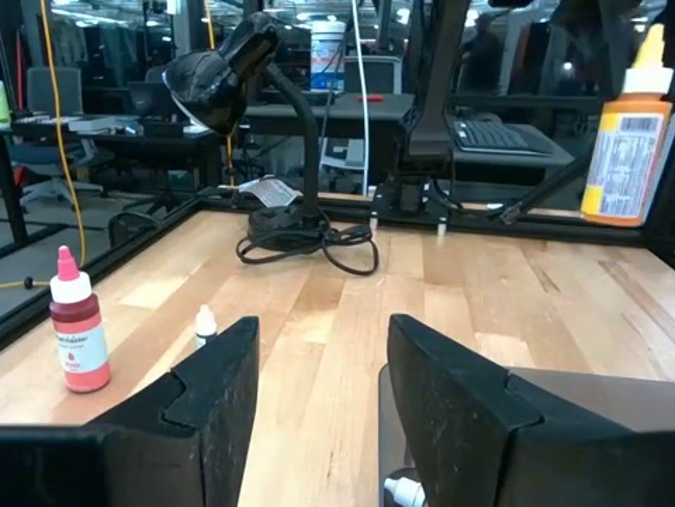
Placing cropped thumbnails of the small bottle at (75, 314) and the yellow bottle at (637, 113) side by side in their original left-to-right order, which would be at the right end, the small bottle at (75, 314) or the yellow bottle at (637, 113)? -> The yellow bottle.
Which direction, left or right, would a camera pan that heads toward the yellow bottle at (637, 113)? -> Right.
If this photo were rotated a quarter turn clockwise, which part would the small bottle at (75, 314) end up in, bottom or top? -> Top.
